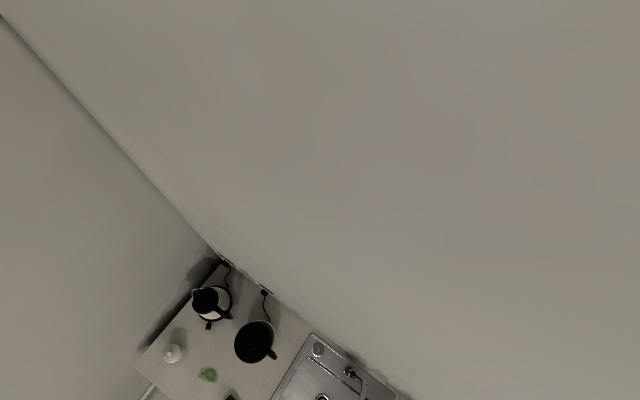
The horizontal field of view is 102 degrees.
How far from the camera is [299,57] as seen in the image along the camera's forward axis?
0.12 meters

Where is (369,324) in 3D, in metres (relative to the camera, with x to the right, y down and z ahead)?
(0.092, 0.231, 0.487)

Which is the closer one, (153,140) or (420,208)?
(420,208)

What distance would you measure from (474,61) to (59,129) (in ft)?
2.13

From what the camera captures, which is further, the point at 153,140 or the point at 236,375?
the point at 236,375

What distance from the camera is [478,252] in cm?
14.8

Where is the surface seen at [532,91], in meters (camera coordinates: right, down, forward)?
(0.063, -0.032, 0.077)

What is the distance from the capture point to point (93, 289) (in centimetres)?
78.6

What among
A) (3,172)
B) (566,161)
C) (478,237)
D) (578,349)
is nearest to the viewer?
(566,161)

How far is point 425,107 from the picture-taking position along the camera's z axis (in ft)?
0.33

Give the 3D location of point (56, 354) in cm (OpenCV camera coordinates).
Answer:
(-81.4, 47.7, 81.1)

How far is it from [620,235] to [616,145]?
0.04 meters

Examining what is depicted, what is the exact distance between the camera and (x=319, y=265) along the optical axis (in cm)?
37.1

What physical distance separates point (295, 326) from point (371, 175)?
1464mm

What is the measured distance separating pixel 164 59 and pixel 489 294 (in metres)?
0.28

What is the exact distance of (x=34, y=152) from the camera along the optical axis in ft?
1.50

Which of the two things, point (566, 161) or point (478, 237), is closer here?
point (566, 161)

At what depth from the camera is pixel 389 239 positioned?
0.20 m

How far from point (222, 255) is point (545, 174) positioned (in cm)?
138.9

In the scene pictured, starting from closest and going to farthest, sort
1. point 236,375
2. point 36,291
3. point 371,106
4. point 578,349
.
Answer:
1. point 371,106
2. point 578,349
3. point 36,291
4. point 236,375

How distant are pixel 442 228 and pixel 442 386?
56.4cm

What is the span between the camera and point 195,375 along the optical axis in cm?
127.4

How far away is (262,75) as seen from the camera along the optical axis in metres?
0.14
